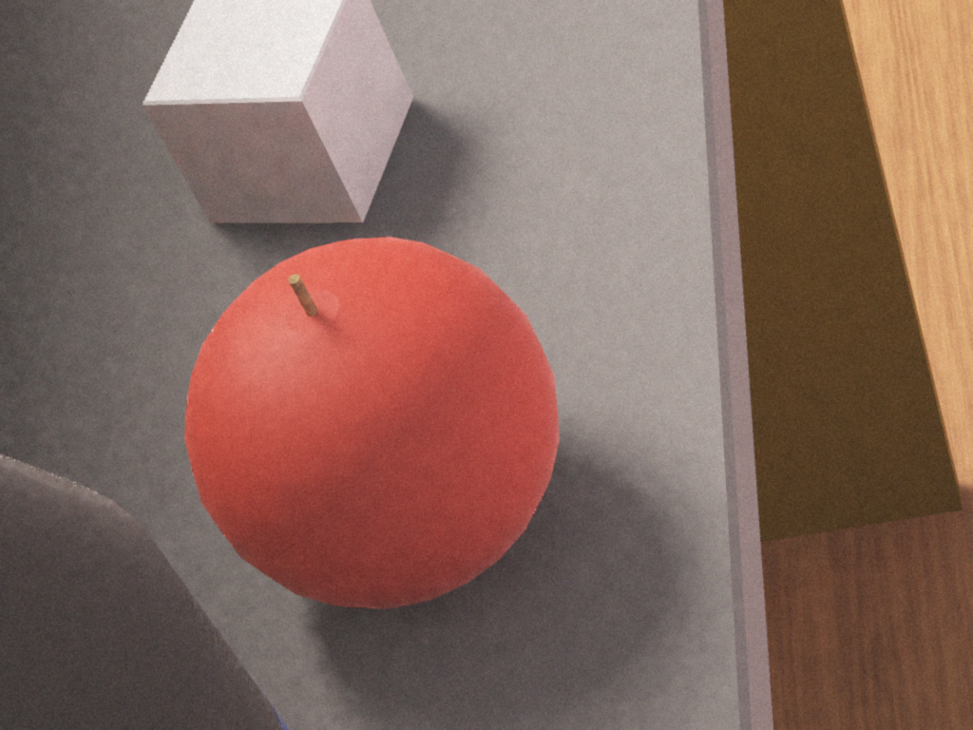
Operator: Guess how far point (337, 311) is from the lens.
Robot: Approx. 443 mm.
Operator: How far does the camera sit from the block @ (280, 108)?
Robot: Approx. 540 mm.
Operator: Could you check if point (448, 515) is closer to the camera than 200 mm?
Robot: No.
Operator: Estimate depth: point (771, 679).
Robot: Approx. 1251 mm.
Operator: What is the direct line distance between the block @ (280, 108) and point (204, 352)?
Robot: Approx. 99 mm.
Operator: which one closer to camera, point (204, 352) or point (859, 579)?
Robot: Point (204, 352).
